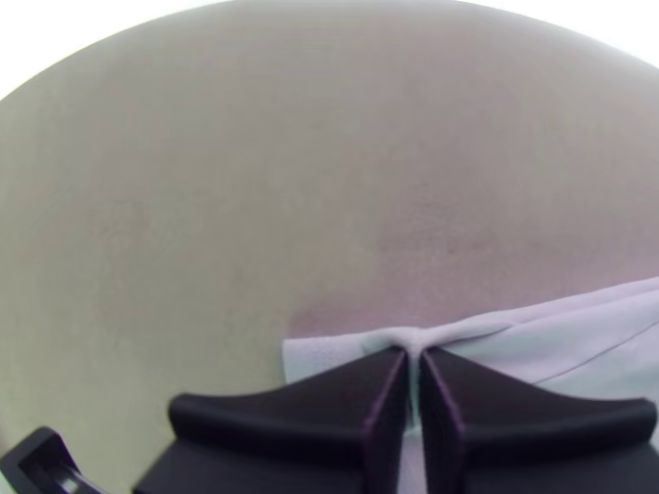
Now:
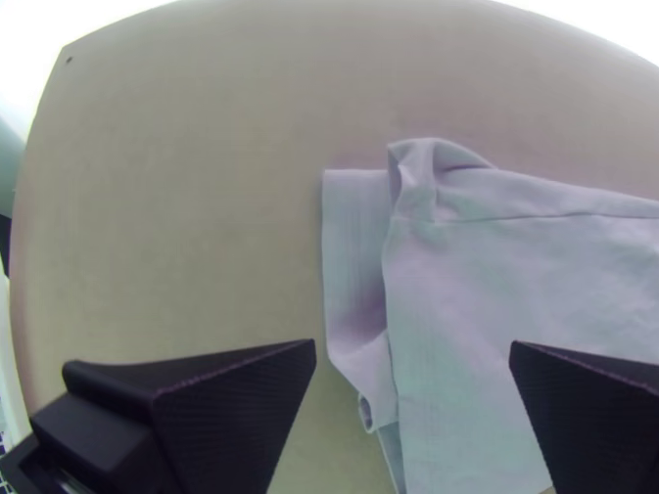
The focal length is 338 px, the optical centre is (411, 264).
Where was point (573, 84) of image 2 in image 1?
[599, 131]
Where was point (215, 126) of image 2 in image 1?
[138, 271]
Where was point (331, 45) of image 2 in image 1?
[275, 115]
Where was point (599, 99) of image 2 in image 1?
[627, 146]
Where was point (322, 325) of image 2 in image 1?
out of view
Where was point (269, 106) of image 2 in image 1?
[199, 235]
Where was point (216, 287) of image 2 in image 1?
hidden
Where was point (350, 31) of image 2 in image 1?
[302, 86]
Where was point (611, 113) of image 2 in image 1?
[638, 164]
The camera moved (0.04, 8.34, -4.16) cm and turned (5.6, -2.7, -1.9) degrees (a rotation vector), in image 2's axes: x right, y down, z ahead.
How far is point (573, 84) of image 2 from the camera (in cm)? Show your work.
Match in image 1: (599, 131)
Lens distortion: too large to triangulate
Depth by eye ≈ 22.5 cm
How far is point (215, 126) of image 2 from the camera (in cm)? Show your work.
Match in image 1: (138, 271)
Lens distortion: too large to triangulate
Depth by eye ≈ 14.9 cm
